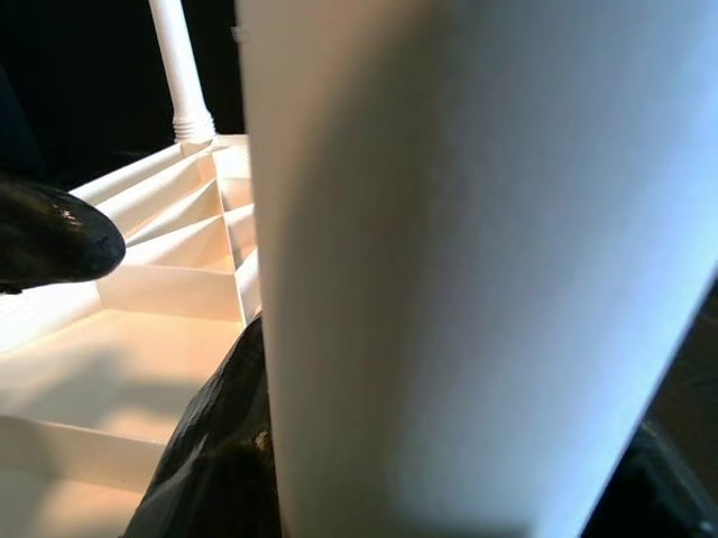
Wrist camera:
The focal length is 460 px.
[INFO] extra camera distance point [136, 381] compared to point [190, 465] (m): 0.147
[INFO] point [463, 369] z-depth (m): 0.051
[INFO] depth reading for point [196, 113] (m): 0.508
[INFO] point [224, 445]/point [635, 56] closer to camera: point [635, 56]
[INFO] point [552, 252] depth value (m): 0.045
